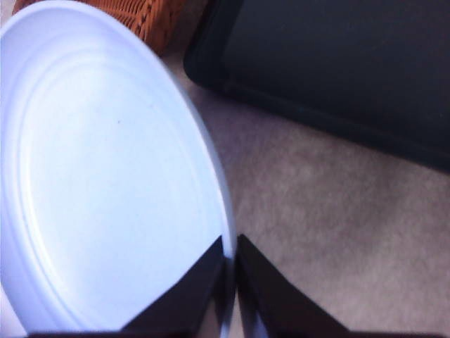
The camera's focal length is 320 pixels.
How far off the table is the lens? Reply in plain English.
The camera is at 242 millimeters.
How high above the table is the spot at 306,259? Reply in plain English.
It's 0 millimeters up.
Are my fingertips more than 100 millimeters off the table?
Yes.
